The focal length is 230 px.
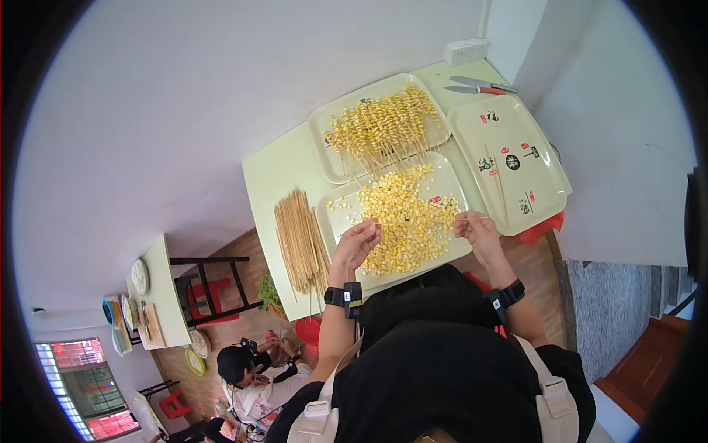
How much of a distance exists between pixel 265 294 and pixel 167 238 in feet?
2.23

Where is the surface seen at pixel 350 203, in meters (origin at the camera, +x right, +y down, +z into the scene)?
(-0.024, -0.060, 0.616)

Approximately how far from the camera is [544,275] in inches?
37.02

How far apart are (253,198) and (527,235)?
1176mm

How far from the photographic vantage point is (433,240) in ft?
1.80

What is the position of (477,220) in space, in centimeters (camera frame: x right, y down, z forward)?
(22.1, -0.8, 38.5)

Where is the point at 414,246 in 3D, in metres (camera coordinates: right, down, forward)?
(0.137, 0.054, 0.551)

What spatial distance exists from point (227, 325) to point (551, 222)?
230.4 centimetres

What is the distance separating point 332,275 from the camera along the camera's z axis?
1.454 ft

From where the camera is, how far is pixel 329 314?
0.42m

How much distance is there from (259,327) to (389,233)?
1424 mm

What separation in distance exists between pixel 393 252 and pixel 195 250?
45.48 inches

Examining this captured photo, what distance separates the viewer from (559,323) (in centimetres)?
85.6

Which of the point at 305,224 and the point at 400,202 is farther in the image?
the point at 305,224

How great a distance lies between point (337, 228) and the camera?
2.030 ft

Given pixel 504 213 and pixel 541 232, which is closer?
pixel 504 213

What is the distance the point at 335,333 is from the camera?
0.39m

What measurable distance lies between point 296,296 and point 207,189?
1.957 ft

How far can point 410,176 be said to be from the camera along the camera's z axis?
57.0cm

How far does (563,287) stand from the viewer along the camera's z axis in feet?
2.77

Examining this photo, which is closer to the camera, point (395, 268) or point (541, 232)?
point (395, 268)
